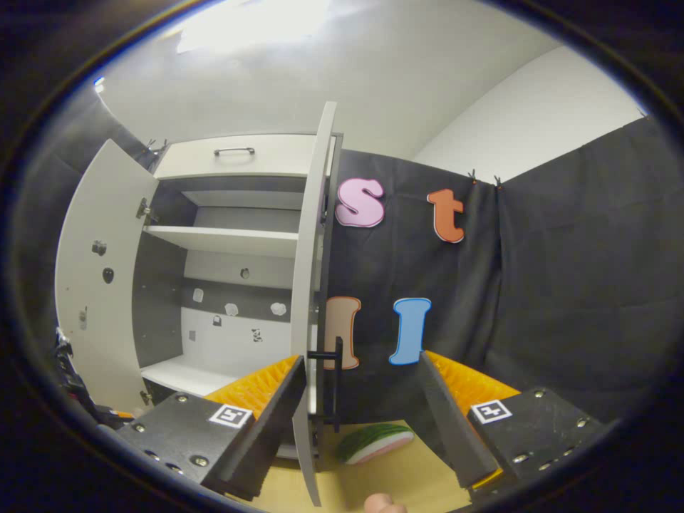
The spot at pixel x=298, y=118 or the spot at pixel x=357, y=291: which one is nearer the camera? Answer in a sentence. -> Between the spot at pixel x=357, y=291 and the spot at pixel x=298, y=118, the nearer to the camera turns out to be the spot at pixel x=357, y=291.
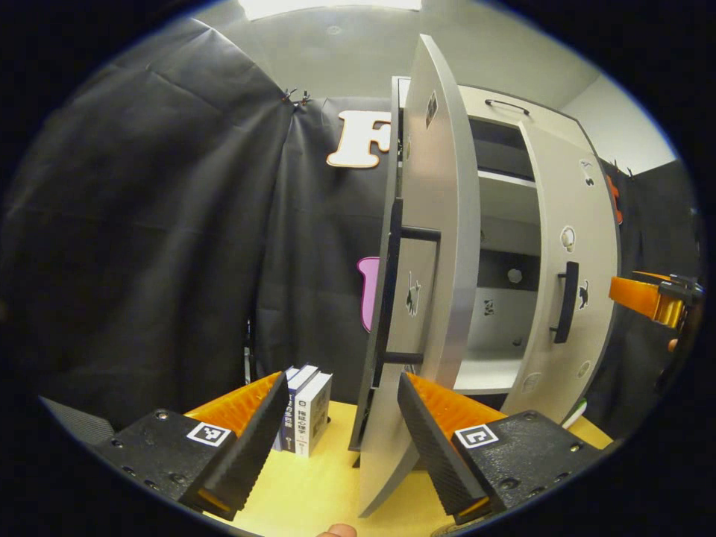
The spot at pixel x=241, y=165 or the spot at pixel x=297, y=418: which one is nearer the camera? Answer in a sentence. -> Between the spot at pixel x=297, y=418 and the spot at pixel x=241, y=165, the nearer to the camera turns out to be the spot at pixel x=297, y=418.
